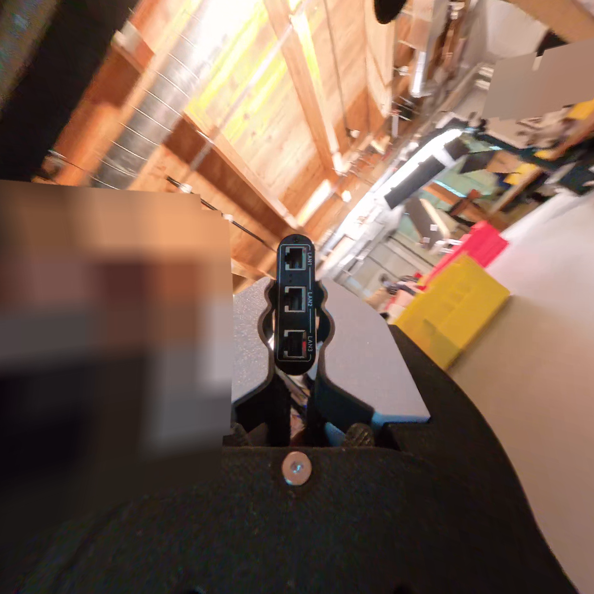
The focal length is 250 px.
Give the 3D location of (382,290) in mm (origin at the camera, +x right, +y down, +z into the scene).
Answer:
(421, -34, 1232)

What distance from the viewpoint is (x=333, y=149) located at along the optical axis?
3.88m

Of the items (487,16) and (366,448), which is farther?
(487,16)

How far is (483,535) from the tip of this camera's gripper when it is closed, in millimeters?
118

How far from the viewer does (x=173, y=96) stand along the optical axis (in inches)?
60.82

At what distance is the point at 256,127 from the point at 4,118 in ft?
7.80

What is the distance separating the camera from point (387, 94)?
12.908 ft

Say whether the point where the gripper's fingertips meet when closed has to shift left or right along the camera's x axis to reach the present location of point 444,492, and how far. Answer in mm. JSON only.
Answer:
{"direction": "right", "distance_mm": 28}

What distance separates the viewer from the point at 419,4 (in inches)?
110.76

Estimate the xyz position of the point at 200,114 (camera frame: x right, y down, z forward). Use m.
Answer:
(-0.832, -1.574, 2.151)

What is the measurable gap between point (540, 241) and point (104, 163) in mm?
2099

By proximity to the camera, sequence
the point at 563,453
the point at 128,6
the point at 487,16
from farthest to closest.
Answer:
the point at 487,16
the point at 128,6
the point at 563,453

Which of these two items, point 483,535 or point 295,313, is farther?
point 295,313

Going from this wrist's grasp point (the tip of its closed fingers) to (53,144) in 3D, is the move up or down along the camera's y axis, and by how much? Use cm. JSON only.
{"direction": "up", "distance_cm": 81.5}

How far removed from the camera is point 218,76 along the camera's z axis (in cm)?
238.1

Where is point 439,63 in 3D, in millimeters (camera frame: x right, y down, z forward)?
(2352, -3846, 4106)

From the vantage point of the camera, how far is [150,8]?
1.79 meters

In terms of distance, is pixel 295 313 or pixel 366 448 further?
pixel 295 313

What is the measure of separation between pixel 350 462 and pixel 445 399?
0.03m

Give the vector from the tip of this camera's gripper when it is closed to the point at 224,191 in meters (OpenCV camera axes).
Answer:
(-0.980, -1.420, 3.224)

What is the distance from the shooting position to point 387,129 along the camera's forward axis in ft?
15.56

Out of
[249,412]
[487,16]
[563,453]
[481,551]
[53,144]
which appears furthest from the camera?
[487,16]

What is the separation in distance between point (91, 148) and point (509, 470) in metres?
2.70

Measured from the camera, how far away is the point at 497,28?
3912 millimetres

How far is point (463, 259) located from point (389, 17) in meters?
1.76

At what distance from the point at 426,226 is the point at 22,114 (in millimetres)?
2094

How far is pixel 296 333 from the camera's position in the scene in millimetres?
127
